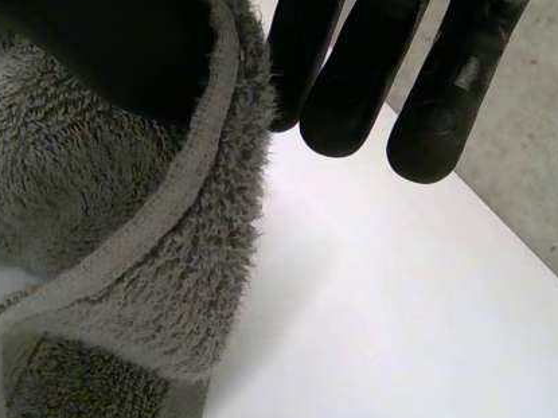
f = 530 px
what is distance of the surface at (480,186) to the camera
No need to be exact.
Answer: 61cm
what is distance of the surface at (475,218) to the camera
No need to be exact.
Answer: 56cm
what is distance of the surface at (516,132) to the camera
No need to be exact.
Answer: 57cm
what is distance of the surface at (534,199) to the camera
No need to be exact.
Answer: 58cm
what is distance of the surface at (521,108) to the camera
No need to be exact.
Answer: 57cm
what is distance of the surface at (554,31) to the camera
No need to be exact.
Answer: 53cm
